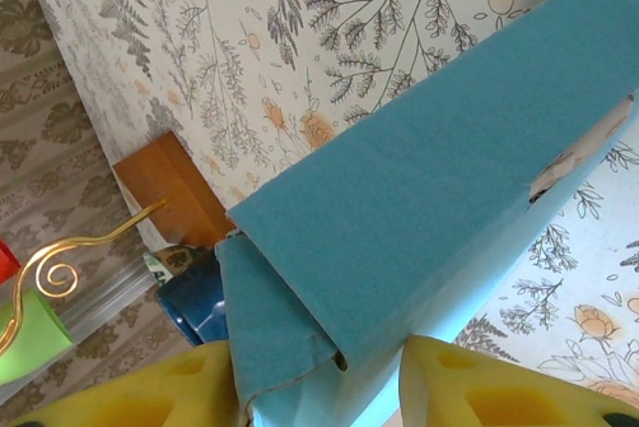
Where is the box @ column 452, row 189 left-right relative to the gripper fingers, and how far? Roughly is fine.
1 inch right
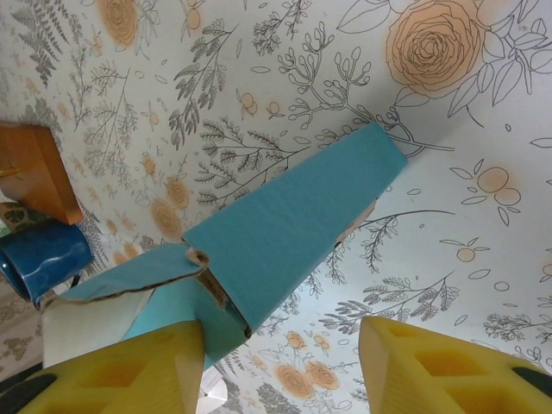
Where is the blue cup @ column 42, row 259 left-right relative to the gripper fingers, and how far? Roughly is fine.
11 inches left
